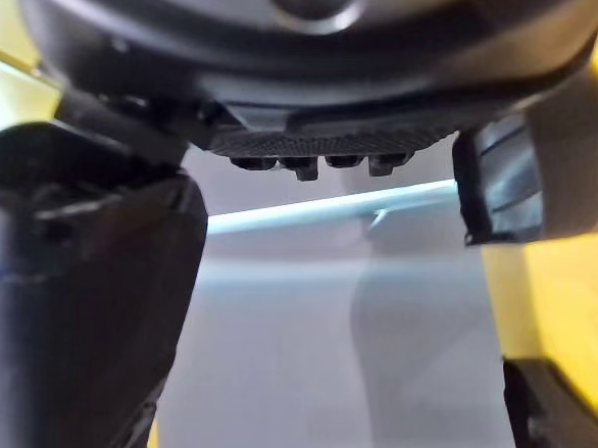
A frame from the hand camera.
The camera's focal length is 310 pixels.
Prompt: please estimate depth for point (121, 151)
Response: 6.2 cm

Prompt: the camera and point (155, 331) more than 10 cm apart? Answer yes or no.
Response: No

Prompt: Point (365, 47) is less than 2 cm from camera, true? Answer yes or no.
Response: No

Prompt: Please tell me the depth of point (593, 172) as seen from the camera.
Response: 12.9 cm

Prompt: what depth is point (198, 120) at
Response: 6.8 cm

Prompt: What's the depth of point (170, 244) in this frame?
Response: 6.5 cm

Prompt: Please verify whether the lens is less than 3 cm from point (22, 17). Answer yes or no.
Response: No

